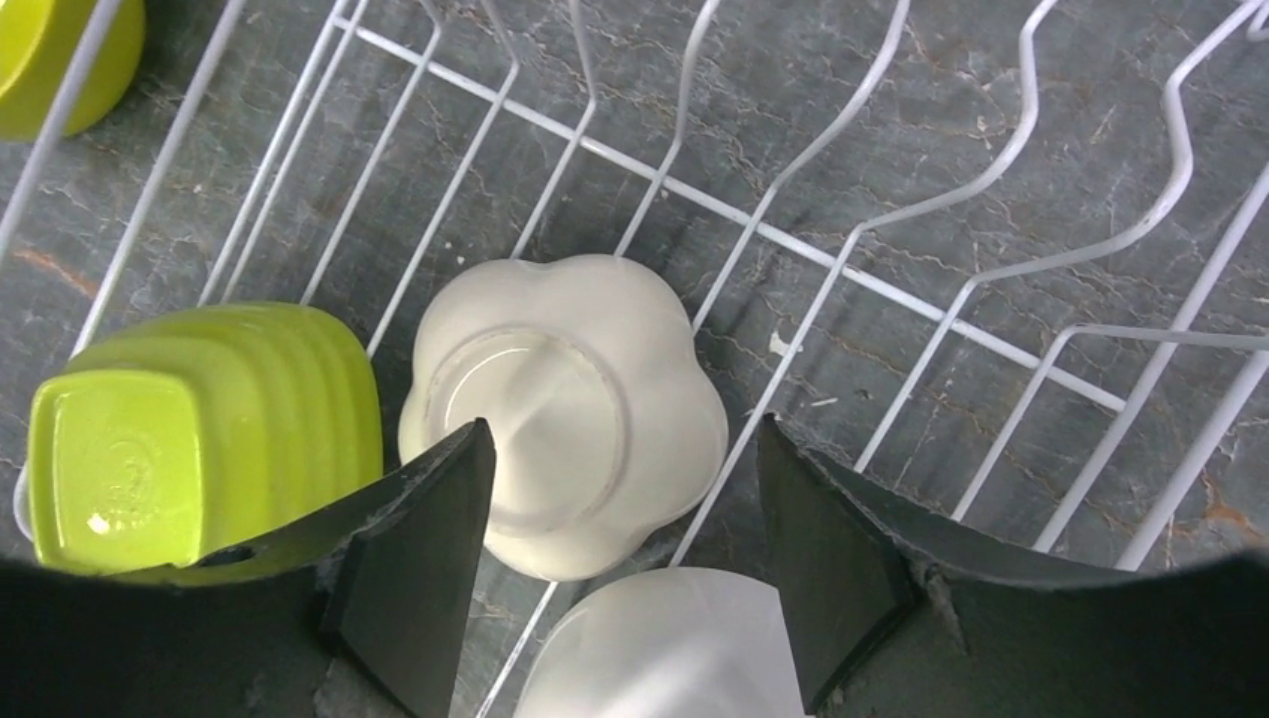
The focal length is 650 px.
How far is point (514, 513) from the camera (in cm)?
16.3
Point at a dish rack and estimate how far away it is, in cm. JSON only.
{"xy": [1069, 380], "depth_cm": 17.1}
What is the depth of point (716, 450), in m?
0.181
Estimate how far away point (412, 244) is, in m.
0.240
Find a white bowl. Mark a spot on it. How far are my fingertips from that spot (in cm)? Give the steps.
Where the fingertips would meet: pixel (624, 434), depth ~ 15.0 cm
White bowl: pixel (552, 343), depth ~ 15.9 cm
Forward = object depth - fingertip depth = 15.9 - 15.0 = 0.9 cm
Right of the fingertips ~ -1.8 cm
Down from the fingertips ~ -2.1 cm
Distance = sqrt(forward**2 + right**2 + down**2) = sqrt(0.9**2 + (-1.8)**2 + (-2.1)**2) = 2.9 cm
